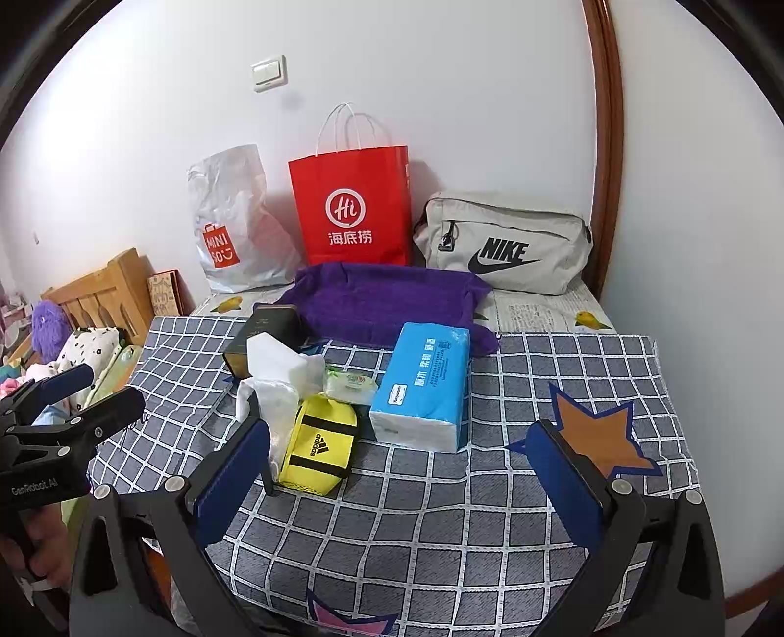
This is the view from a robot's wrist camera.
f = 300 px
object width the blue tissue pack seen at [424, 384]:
8.9 cm
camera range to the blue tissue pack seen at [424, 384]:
30.6 cm
